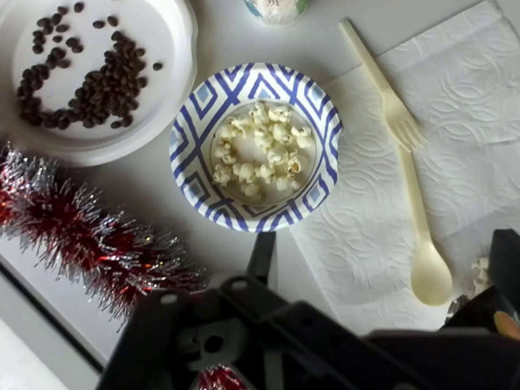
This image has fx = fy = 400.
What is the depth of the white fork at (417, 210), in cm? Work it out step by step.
Physical size: about 22.7 cm
Endpoints: (377, 64), (443, 304)
Size in the image = sqrt((443 - 377)^2 + (304 - 64)^2) = 249 px
Depth = focal length * physical size / size in the image = 400 * 22.7 / 249 = 36.5 cm
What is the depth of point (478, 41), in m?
0.382
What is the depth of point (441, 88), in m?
0.376
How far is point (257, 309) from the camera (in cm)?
10.3
